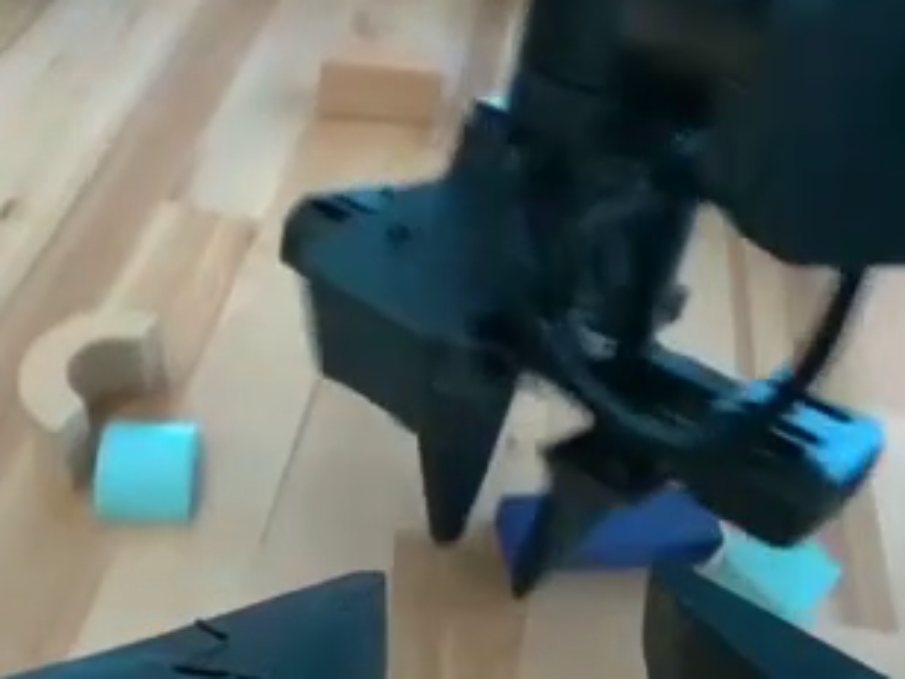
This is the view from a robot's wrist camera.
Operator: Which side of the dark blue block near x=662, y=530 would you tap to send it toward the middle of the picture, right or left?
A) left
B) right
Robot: B)
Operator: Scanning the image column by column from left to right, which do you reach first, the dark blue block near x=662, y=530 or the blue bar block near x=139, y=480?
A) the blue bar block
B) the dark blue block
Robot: A)
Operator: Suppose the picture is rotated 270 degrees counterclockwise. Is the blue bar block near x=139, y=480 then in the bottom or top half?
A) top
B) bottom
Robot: A)
